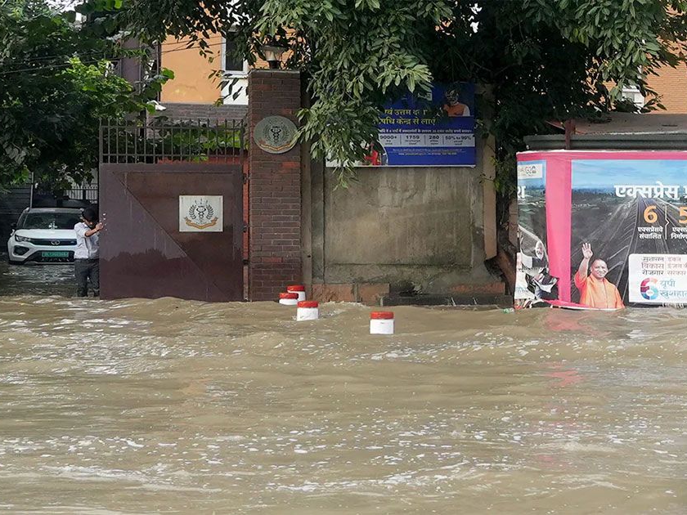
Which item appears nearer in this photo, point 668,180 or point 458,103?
point 668,180

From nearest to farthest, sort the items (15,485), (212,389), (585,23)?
1. (15,485)
2. (212,389)
3. (585,23)

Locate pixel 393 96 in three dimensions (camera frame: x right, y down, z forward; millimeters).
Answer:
(600, -1930, 14054)

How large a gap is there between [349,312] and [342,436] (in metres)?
6.30

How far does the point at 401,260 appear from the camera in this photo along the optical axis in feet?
49.7

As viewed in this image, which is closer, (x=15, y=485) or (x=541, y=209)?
(x=15, y=485)

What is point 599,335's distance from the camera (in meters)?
11.1

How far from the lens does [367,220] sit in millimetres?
15070

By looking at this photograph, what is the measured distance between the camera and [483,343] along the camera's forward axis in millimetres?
10658

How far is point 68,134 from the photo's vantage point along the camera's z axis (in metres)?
19.4

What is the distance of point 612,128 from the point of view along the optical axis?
46.1 feet

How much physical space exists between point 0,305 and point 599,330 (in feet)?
24.1

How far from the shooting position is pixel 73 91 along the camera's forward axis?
1941 cm

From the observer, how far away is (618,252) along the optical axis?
1278 cm

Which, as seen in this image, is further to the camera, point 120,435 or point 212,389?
point 212,389

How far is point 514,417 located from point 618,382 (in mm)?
1532

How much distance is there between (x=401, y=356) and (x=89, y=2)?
9.54 metres

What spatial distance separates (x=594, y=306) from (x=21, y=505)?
8.37m

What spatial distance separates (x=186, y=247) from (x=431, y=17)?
4.33 m

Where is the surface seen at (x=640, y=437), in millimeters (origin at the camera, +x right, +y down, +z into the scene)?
(1752, 1063, 6975)

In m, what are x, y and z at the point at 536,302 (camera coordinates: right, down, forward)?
(2.13, 0.50, 13.06)

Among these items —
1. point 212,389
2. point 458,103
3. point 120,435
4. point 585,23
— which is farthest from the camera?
point 458,103

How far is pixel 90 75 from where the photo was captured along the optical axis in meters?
21.0
